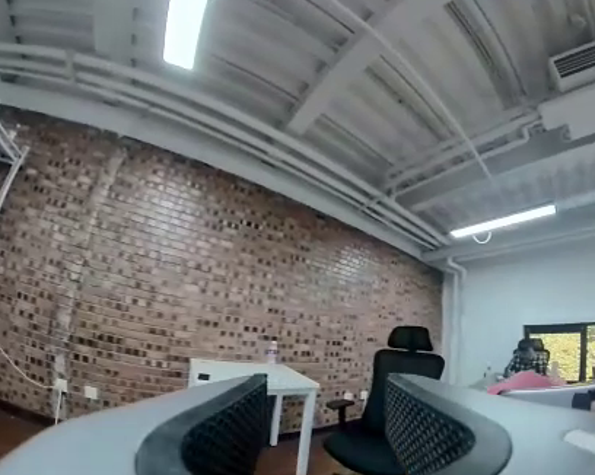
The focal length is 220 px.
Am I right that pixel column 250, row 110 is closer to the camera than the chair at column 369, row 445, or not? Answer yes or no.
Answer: No.
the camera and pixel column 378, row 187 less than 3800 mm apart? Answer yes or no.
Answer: Yes.
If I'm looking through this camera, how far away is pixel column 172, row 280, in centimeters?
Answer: 152.1 cm.
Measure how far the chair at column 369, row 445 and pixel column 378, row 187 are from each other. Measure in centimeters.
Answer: 232.4 cm.
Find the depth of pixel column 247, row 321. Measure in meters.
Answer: 1.697 m.
